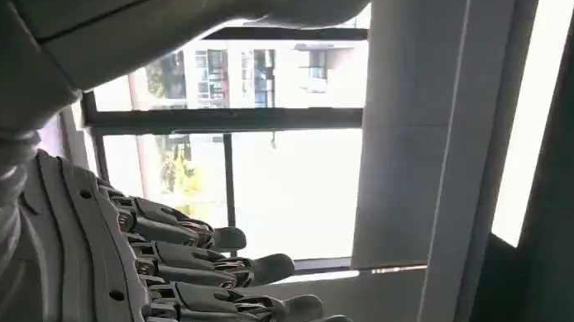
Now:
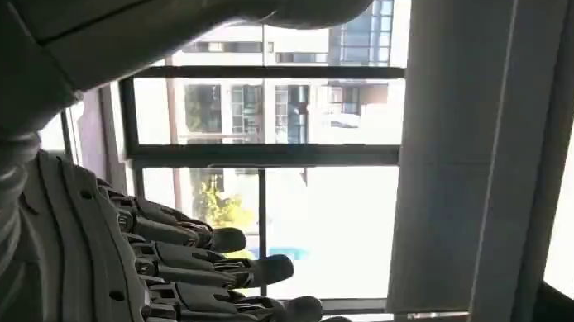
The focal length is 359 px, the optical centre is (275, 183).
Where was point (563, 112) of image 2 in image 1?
[516, 75]
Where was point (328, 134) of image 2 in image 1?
[296, 98]
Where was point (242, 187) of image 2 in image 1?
[210, 154]
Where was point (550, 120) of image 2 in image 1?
[504, 82]
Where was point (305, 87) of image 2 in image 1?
[271, 51]
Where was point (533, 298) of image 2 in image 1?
[484, 249]
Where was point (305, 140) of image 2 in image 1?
[272, 105]
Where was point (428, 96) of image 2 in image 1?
[390, 59]
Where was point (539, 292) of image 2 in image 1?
[489, 242]
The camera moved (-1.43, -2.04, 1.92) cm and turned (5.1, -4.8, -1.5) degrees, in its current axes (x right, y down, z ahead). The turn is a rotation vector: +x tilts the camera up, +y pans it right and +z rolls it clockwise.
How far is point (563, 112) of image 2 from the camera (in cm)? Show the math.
Same point in image 1: (516, 75)
Lens distortion: small
With the camera's turn undone = (516, 75) rotated by (-5.1, 4.8, 1.5) degrees = (559, 110)
Parallax in x = 559 - 563 = -4 px, too small to triangulate
Estimated depth ≈ 210.7 cm
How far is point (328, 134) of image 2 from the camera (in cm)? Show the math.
Same point in image 1: (296, 98)
Lens distortion: small
With the camera's turn undone = (296, 98) rotated by (-5.1, 4.8, 1.5) degrees = (328, 132)
Parallax in y = 132 - 134 = -2 px, too small to triangulate
Estimated depth ≈ 254.6 cm
